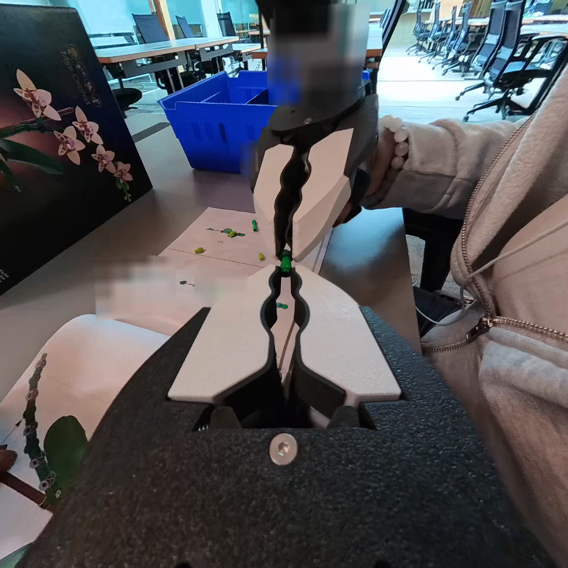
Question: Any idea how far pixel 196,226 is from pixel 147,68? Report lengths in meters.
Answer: 2.607 metres

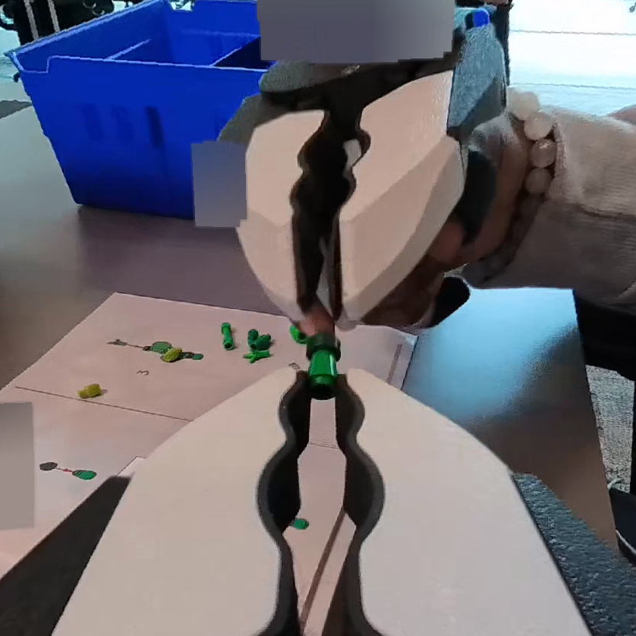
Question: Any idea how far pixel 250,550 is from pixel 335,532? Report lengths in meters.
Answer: 0.135 metres

